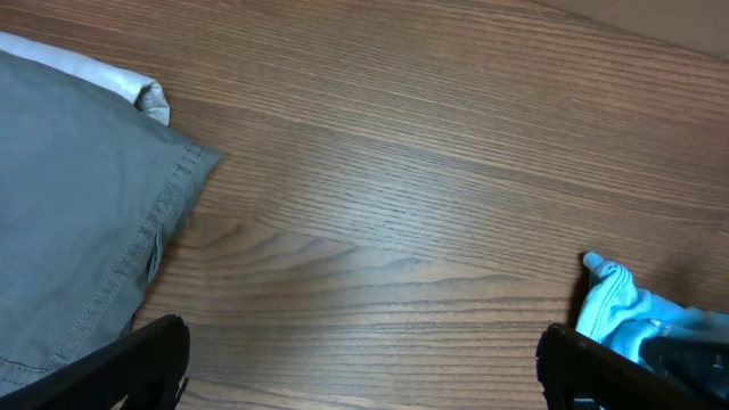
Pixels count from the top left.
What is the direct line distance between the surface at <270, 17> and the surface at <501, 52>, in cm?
about 20.5 cm

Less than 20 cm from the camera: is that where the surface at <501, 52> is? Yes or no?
no

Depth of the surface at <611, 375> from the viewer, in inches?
about 2.7 in

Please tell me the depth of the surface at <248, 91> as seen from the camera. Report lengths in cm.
about 29.8 cm

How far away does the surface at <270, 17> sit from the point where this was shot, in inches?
about 12.0 in

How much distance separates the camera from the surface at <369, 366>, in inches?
about 11.7 in

